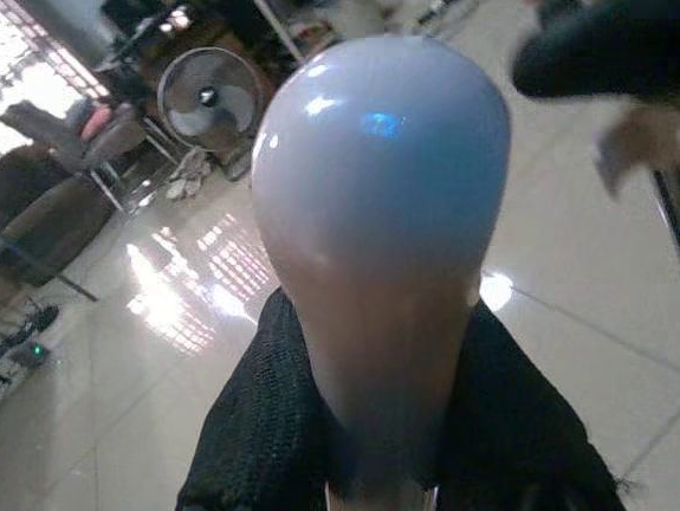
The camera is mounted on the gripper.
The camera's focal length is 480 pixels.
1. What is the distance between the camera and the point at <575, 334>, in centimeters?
About 80.8 cm
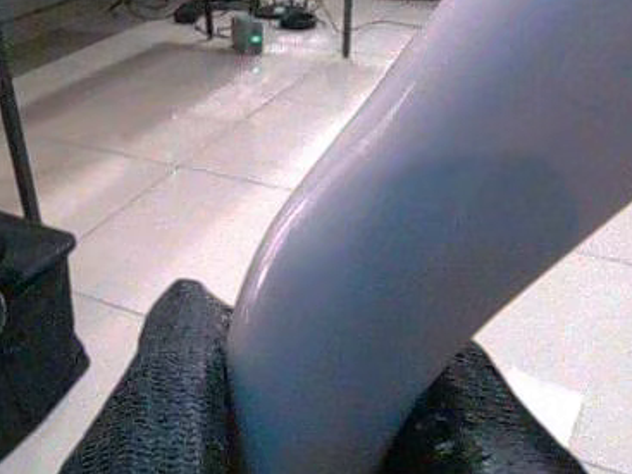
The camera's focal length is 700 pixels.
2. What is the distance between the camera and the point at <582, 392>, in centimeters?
About 104.7 cm
